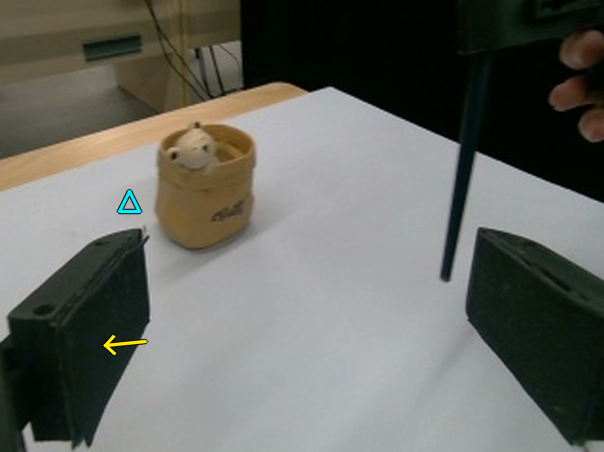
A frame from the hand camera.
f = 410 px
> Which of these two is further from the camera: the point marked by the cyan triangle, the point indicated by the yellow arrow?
The point marked by the cyan triangle
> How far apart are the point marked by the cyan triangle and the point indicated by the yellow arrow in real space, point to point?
12.8 inches
